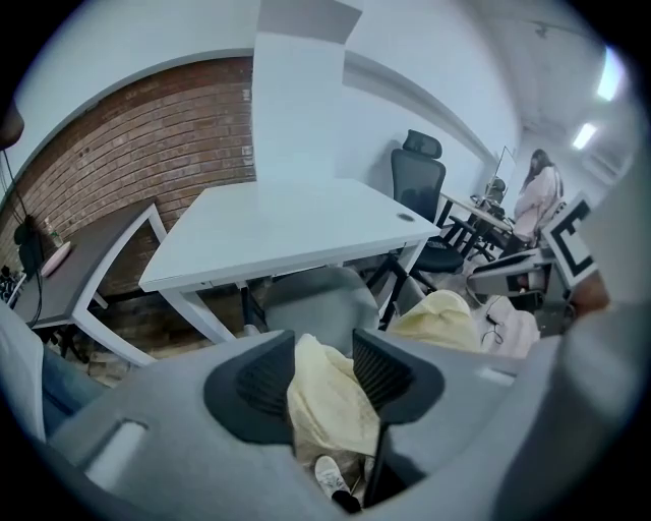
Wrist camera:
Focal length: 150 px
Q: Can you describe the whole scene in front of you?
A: I see an indoor workspace with a white table in the middle, a darker-topped table to the left and several chairs around. Part of the wall on the left is brick, and the rest is white. On the right, a person with long dark hair stands near some desks.
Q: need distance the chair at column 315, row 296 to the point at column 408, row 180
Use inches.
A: 41.9 inches
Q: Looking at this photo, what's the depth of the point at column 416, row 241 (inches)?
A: 18.8 inches
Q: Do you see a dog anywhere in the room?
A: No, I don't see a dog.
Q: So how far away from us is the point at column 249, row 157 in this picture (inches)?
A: 28.6 inches
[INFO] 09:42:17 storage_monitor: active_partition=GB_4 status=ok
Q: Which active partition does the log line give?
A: GB_4
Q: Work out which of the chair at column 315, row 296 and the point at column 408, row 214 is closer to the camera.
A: The point at column 408, row 214
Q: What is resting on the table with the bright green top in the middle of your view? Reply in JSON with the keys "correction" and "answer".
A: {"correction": "The top of the table in the middle is white, not bright green.", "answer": "The tabletop looks mostly empty, with just a small dark round spot near its right end."}
